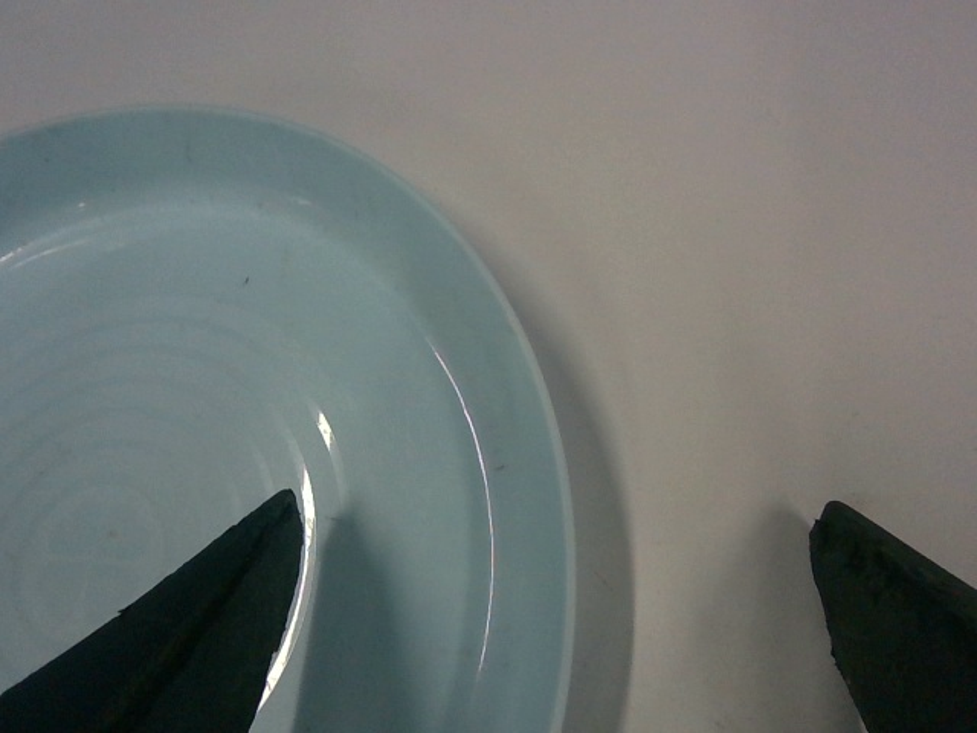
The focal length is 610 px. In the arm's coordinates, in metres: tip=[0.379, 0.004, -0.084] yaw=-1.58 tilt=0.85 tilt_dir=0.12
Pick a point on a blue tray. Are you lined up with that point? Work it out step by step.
Blue tray: at (231, 397)
Going straight down, the gripper lands at: (551, 517)
Offset right in the picture ~ -0.062 m
Offset up in the picture ~ 0.022 m
Picture right, in the arm's axes = (cos(yaw), sin(yaw)) = (cos(-1.58), sin(-1.58)) = (-0.009, -1.000)
Picture up, in the arm's axes = (-sin(yaw), cos(yaw)) = (1.000, -0.009)
Move = offset right * picture right + offset up * picture up = -0.062 * (-0.009, -1.000) + 0.022 * (1.000, -0.009) = (0.023, 0.062) m
Goal = tip + move = (0.379, 0.004) + (0.023, 0.062) = (0.402, 0.066) m
Length of the move = sqrt(0.023**2 + 0.062**2) = 0.066 m
Lined up (within 0.02 m)? 0.066 >= 0.02, so no
